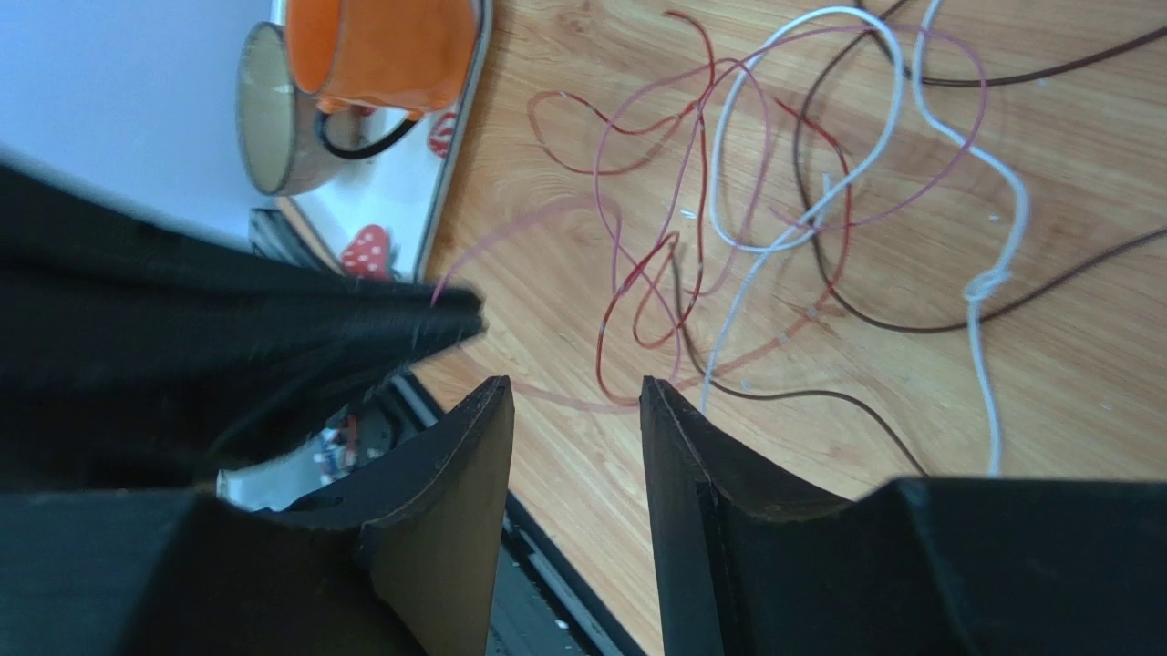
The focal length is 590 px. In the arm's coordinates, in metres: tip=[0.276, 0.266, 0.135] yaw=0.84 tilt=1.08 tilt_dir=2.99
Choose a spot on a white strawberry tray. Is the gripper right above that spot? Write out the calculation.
White strawberry tray: pixel (387, 189)
Spot straight below the gripper: (796, 356)
Gap right in the image ~ -0.330 m
Gap up in the image ~ 0.109 m
Image right, in the arm's axes = (cos(yaw), sin(yaw)) = (cos(0.84), sin(0.84)) = (0.667, 0.745)
Image up, in the arm's axes = (-sin(yaw), cos(yaw)) = (-0.745, 0.667)
Move = gap right * image right + gap up * image up = -0.330 * (0.667, 0.745) + 0.109 * (-0.745, 0.667) = (-0.301, -0.173) m
Target = tip + move = (0.276, 0.266) + (-0.301, -0.173) = (-0.025, 0.093) m
Length of the move = sqrt((-0.301)**2 + (-0.173)**2) = 0.347 m
Lined up (within 0.02 m)? 0.347 >= 0.02, so no
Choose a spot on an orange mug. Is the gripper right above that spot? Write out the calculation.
Orange mug: pixel (378, 51)
Spot straight below the gripper: (796, 356)
Gap right in the image ~ -0.202 m
Gap up in the image ~ 0.160 m
Image right, in the arm's axes = (cos(yaw), sin(yaw)) = (cos(0.84), sin(0.84)) = (0.667, 0.745)
Image up, in the arm's axes = (-sin(yaw), cos(yaw)) = (-0.745, 0.667)
Move = gap right * image right + gap up * image up = -0.202 * (0.667, 0.745) + 0.160 * (-0.745, 0.667) = (-0.254, -0.044) m
Target = tip + move = (0.276, 0.266) + (-0.254, -0.044) = (0.022, 0.222) m
Length of the move = sqrt((-0.254)**2 + (-0.044)**2) = 0.258 m
Lined up (within 0.02 m)? 0.258 >= 0.02, so no
